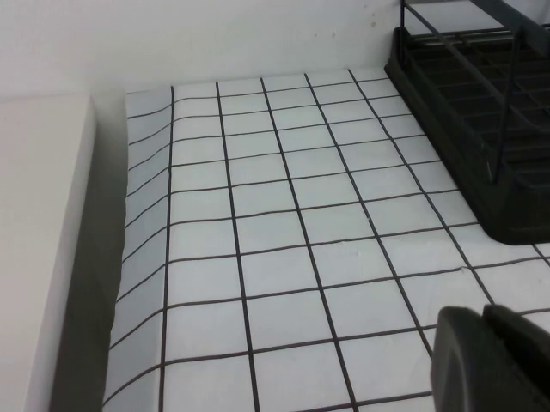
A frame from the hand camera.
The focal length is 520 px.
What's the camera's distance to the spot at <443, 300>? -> 34 cm
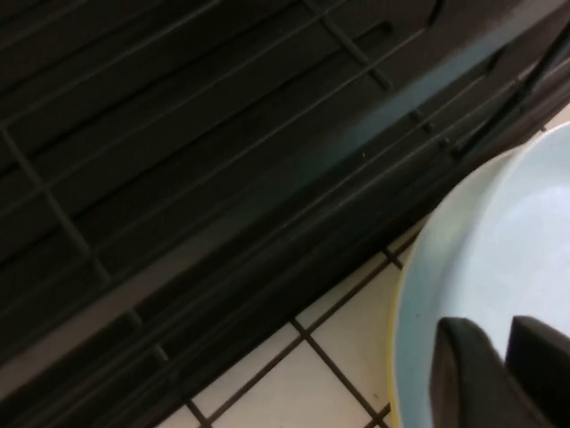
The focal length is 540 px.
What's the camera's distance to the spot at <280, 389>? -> 25 cm
